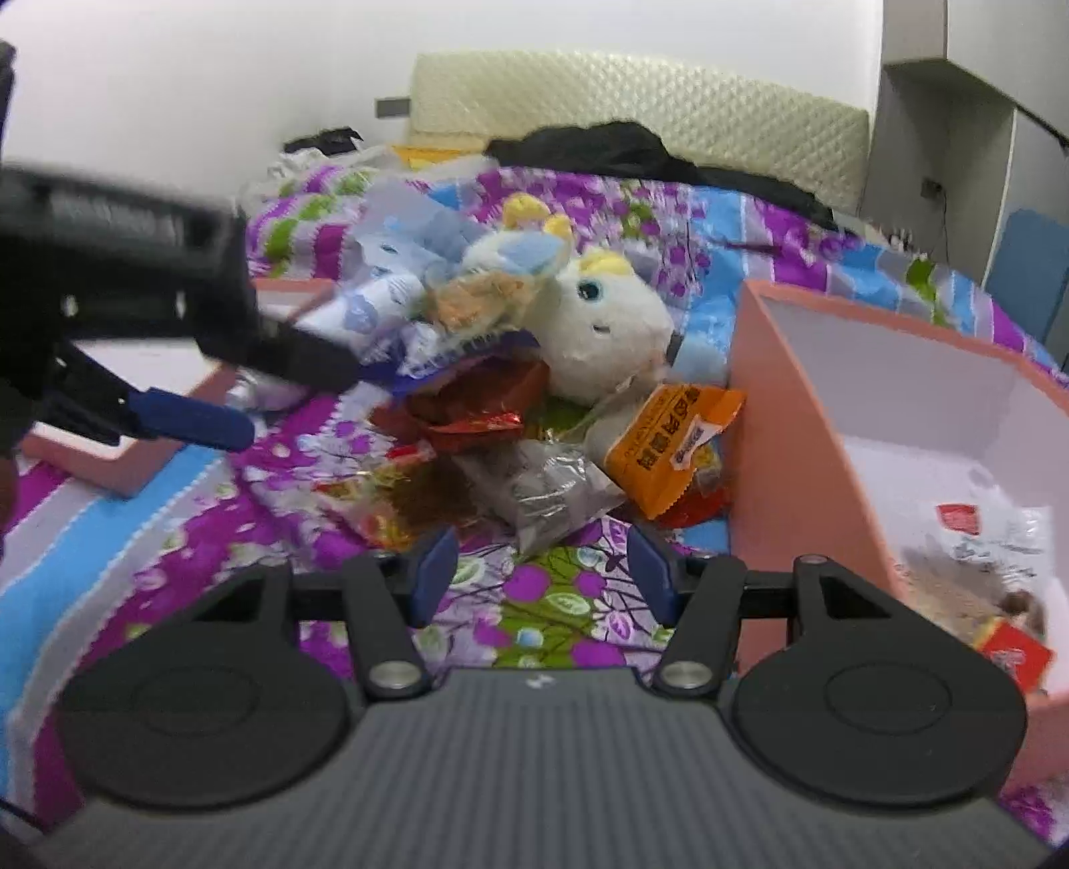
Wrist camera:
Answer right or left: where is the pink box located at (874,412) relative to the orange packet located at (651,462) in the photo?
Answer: right
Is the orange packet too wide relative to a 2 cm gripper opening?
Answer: Yes.
